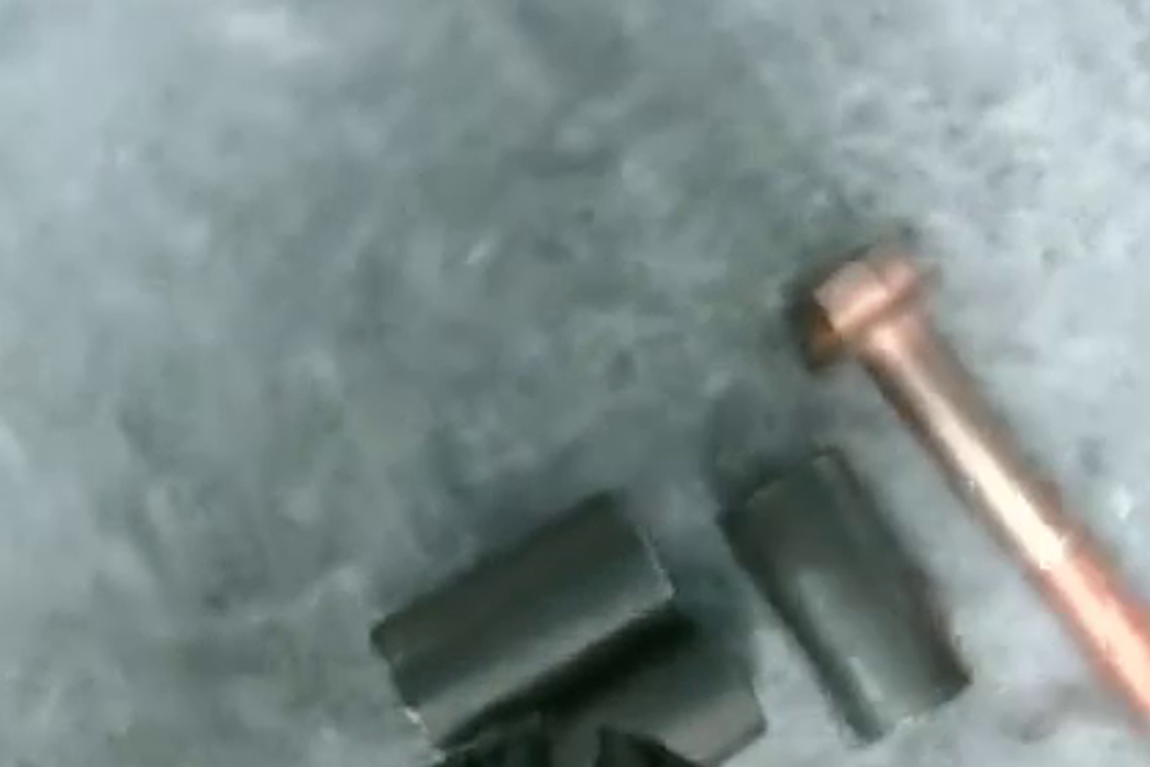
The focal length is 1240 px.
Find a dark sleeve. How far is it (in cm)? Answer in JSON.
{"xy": [526, 614], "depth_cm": 14.6}
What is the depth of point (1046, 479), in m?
0.17
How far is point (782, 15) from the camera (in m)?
0.17
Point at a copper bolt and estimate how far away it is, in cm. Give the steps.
Location: (994, 487)
Edge pixels: (838, 268), (1139, 722)
Apparent span = sqrt((1139 - 838)^2 + (722 - 268)^2) = 545 px
Physical span ≈ 7.6 cm
Distance = focal length * physical span / apparent span = 1240 * 7.6 / 545 = 17.3 cm
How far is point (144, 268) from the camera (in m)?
0.15
